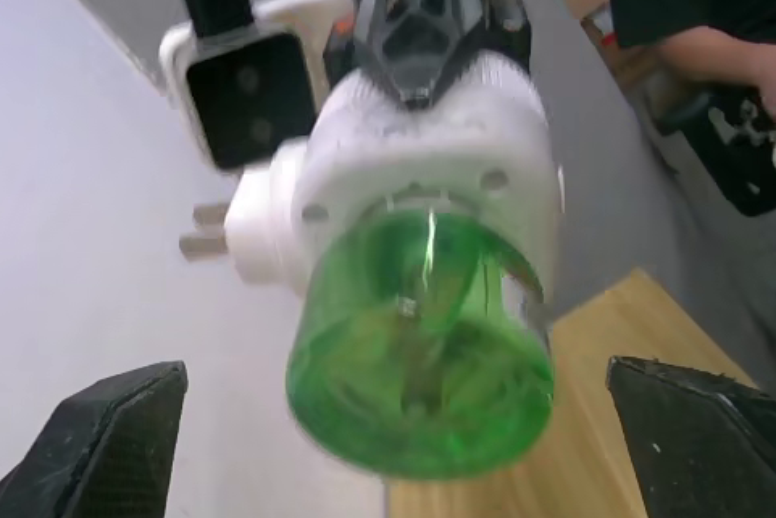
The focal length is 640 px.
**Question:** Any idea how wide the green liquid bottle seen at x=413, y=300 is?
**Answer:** 4.0 centimetres

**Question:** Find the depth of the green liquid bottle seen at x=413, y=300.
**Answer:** 10.1 centimetres

